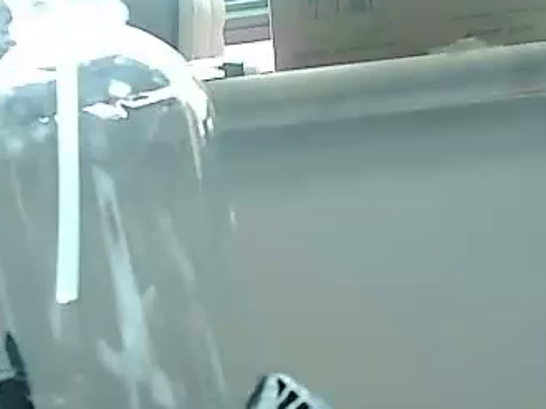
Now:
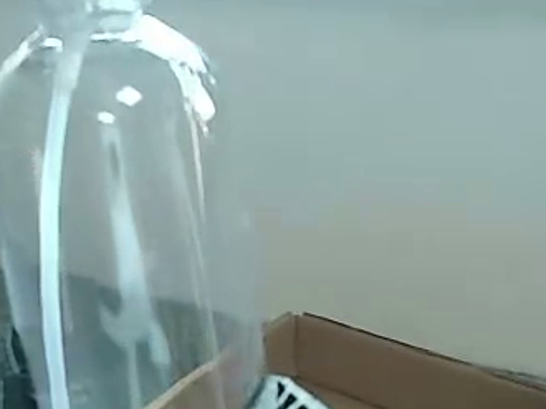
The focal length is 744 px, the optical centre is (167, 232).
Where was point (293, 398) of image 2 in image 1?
on the gripper
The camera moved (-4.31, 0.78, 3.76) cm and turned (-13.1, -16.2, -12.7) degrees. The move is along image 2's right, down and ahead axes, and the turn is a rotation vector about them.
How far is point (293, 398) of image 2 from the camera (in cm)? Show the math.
Same point in image 1: it moves with the camera, so can't triangulate
Depth ≈ 13.1 cm
